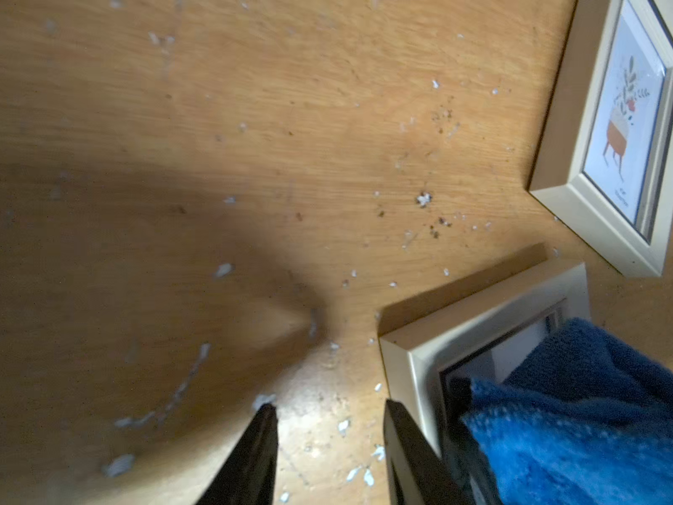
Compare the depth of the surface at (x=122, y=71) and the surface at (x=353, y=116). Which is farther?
The surface at (x=353, y=116)
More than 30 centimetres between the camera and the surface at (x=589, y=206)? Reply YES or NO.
NO
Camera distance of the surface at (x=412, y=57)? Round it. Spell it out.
Fourteen centimetres
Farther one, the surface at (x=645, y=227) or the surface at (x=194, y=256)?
The surface at (x=645, y=227)
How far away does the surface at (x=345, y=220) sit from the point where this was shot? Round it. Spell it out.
Thirteen centimetres
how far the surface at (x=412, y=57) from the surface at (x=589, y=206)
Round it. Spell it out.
Fourteen centimetres
